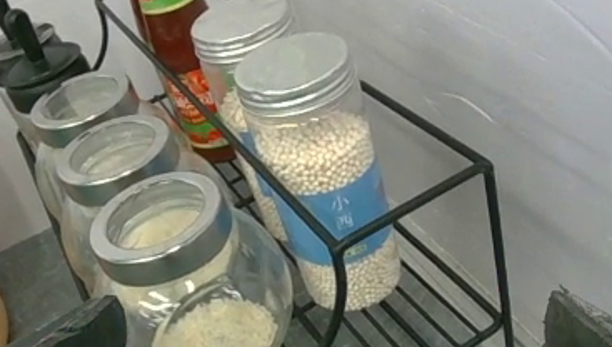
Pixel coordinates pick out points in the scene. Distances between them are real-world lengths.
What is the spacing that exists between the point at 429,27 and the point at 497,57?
8.4 cm

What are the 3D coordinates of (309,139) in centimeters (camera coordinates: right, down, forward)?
(0.2, -1.6, 35.2)

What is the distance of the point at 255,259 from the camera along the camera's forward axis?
369 mm

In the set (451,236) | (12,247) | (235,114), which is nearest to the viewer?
(235,114)

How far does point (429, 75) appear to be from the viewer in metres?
0.554

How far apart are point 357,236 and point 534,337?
0.964 ft

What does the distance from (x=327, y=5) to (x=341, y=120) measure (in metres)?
0.370

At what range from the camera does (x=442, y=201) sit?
616 mm

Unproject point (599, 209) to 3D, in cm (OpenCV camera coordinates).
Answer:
(17.3, 2.1, 41.5)

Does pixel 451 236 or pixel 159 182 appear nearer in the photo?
pixel 159 182

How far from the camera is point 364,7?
61.2 cm

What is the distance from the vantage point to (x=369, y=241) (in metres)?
0.387

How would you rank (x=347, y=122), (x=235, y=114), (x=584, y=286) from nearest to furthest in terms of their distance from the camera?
1. (x=347, y=122)
2. (x=235, y=114)
3. (x=584, y=286)

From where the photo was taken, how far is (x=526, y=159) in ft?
1.541

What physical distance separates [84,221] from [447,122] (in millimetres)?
284

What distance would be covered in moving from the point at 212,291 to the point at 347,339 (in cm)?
25.1

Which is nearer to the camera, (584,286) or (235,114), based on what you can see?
(235,114)

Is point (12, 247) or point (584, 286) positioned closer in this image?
point (584, 286)

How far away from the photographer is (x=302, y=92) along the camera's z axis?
335mm

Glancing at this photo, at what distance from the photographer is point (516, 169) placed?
19.24 inches

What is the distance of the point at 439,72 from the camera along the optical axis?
0.534m

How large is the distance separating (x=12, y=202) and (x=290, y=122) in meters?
0.564

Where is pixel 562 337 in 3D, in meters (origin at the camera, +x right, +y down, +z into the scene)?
(0.049, 0.031, 0.134)
